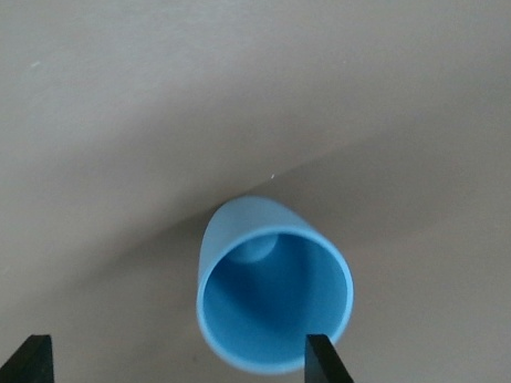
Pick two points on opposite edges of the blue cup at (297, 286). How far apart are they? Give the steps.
Real size: about 8.3 cm
Endpoints: (198, 281), (353, 290)
Apparent size = sqrt((353 - 198)^2 + (290 - 281)^2) = 155 px
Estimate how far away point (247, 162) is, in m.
0.309
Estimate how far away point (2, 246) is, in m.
0.313
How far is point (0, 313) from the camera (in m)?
0.325
